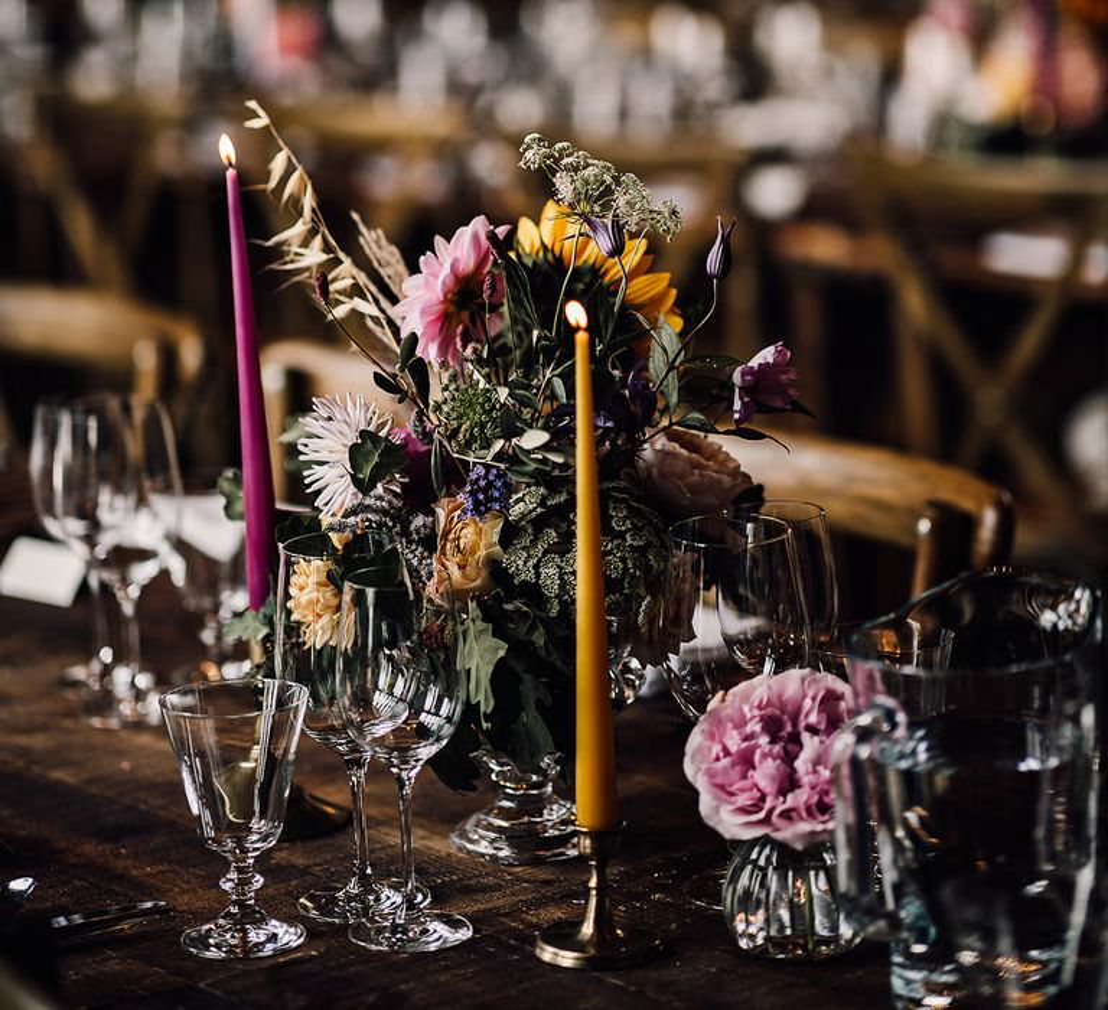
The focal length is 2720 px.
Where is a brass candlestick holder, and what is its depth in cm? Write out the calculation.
Pixel: (598, 921)
Endpoints: (596, 970), (598, 831)
Size in the image = √((598 − 596)² + (970 − 831)²) = 139 px
Real size ≈ 7.4 cm
Depth = focal length × real size / size in the image = 2720 × 7.4 / 139 = 144.8 cm
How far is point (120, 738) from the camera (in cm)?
184.5
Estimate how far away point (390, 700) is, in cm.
146.7
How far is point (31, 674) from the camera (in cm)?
199.7
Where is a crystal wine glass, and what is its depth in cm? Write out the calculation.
Pixel: (323, 716)
Endpoints: (300, 537), (358, 921)
Size in the image = √((358 − 300)² + (921 − 537)²) = 388 px
Real size ≈ 21.6 cm
Depth = focal length × real size / size in the image = 2720 × 21.6 / 388 = 151.4 cm
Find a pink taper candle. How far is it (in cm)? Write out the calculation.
Pixel: (250, 398)
Endpoints: (224, 134), (263, 602)
Size in the image = √((263 − 224)² + (602 − 134)²) = 470 px
Real size ≈ 27.9 cm
Depth = focal length × real size / size in the image = 2720 × 27.9 / 470 = 161.5 cm
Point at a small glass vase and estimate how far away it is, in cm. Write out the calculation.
Pixel: (785, 901)
Endpoints: (735, 852), (841, 953)
Size in the image = √((841 − 735)² + (953 − 852)²) = 146 px
Real size ≈ 7.9 cm
Depth = focal length × real size / size in the image = 2720 × 7.9 / 146 = 147.2 cm
